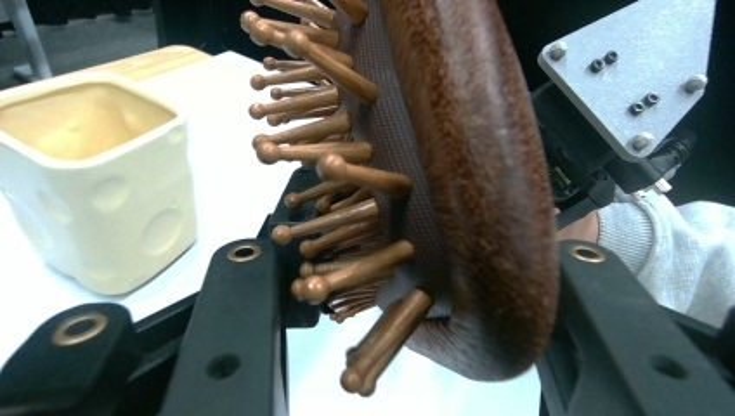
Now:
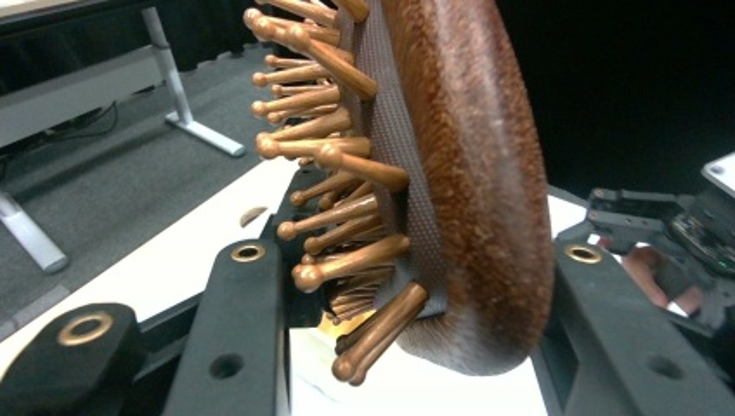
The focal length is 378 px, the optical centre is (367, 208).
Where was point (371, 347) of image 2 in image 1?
moved
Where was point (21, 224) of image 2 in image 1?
out of view
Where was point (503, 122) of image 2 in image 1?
moved
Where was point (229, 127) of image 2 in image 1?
hidden
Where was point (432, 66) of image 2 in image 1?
moved
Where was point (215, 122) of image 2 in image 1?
hidden
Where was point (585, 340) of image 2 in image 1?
on the gripper
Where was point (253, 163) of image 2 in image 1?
hidden
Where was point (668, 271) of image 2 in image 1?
hidden
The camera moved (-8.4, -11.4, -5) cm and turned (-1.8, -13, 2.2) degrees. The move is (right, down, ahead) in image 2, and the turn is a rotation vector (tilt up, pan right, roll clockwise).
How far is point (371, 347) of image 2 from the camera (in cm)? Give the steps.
Match in image 1: it moved, so can't triangulate
Estimated depth ≈ 7.1 cm
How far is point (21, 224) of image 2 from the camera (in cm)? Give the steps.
Match in image 1: out of view, so can't triangulate
Estimated depth ≈ 131.3 cm
